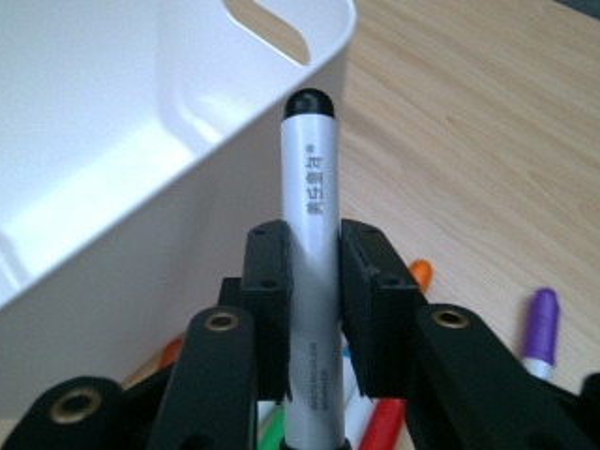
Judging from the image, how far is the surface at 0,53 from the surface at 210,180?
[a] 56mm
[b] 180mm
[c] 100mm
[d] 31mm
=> [b] 180mm
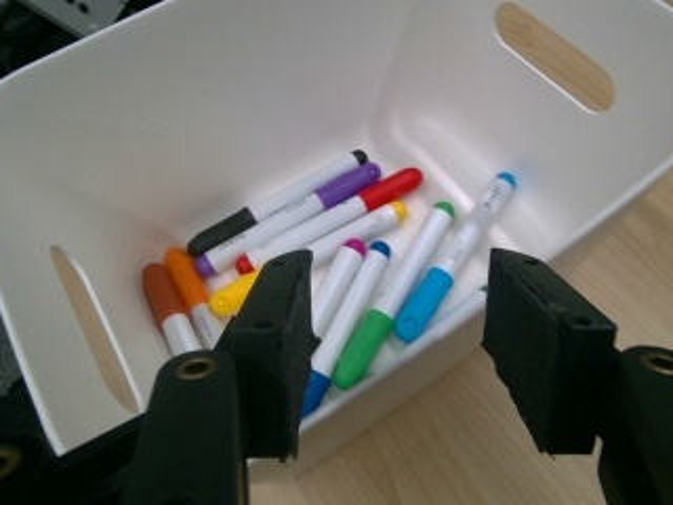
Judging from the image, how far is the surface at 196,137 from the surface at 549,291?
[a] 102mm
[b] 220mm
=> [b] 220mm
